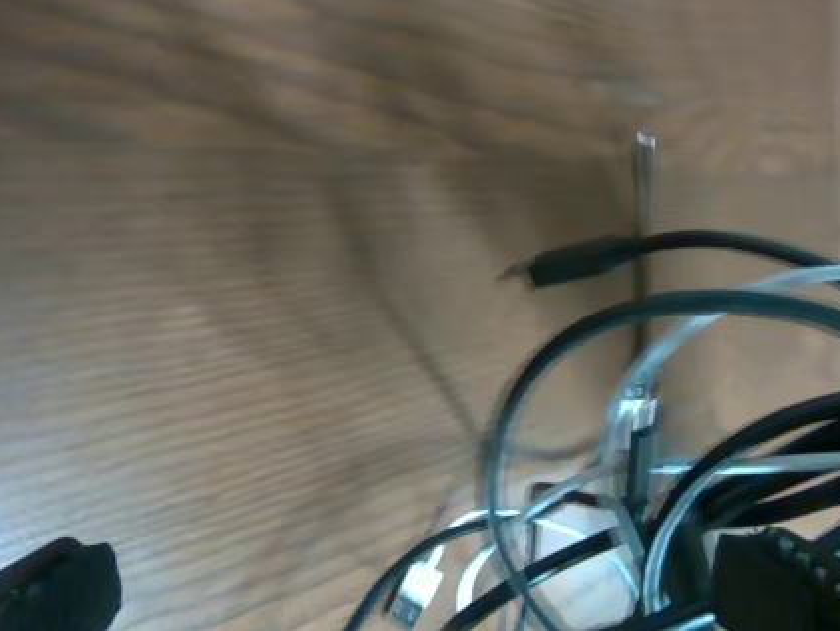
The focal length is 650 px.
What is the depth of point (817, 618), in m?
0.073
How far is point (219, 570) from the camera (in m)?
0.220
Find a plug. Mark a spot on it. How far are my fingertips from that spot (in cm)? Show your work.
Where the fingertips would meet: at (407, 555), depth ≈ 9.5 cm
Plug: at (422, 578), depth ≈ 28.7 cm
Forward = object depth - fingertip depth = 28.7 - 9.5 = 19.2 cm
Right of the fingertips ≈ 0.5 cm
Down from the fingertips ≈ 7.8 cm
Distance = √(forward² + right² + down²) = √(19.2² + 0.5² + 7.8²) = 20.7 cm
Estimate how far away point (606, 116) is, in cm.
39.2
